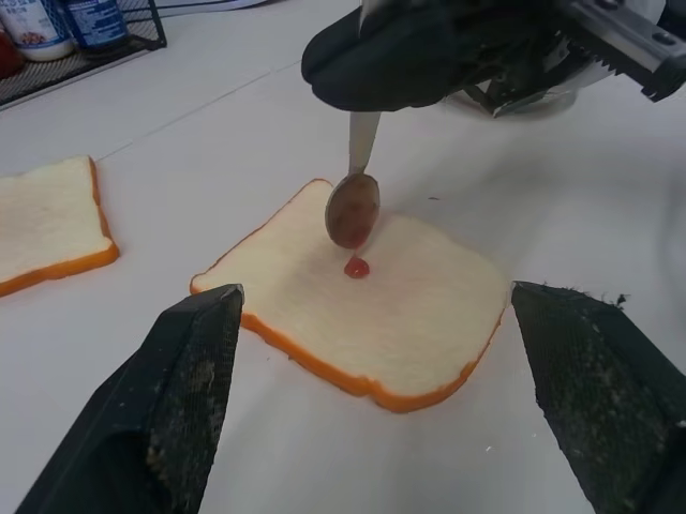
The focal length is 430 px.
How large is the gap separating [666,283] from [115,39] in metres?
0.53

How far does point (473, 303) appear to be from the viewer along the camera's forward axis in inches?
8.08

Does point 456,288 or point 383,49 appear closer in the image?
point 383,49

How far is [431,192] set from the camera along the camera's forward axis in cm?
27.8

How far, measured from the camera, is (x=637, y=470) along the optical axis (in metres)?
0.06

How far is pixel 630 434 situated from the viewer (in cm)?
6.2

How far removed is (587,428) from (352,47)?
0.10 meters

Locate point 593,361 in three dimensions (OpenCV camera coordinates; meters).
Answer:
(0.042, 0.017, 0.071)

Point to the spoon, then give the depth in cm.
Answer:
[353, 205], 17.7 cm

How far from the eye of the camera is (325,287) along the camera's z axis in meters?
0.22

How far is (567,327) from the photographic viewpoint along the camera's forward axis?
79 mm

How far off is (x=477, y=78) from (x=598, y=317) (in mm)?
92

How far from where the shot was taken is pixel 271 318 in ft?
0.66

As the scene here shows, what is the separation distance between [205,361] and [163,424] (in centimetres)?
1.7

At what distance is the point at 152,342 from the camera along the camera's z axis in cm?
7.0

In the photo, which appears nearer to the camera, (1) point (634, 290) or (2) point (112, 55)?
(1) point (634, 290)

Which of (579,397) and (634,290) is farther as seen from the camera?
(634,290)

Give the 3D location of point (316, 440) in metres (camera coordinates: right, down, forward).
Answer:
(-0.010, 0.072, 0.170)
